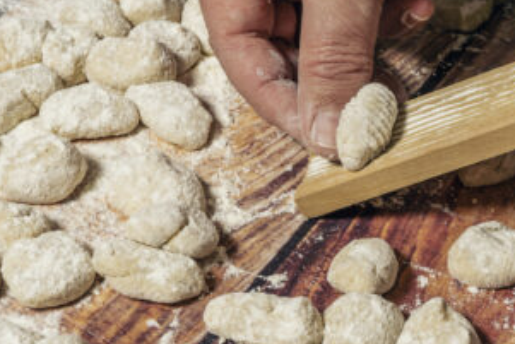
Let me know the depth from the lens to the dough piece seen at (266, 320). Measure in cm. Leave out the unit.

39.0

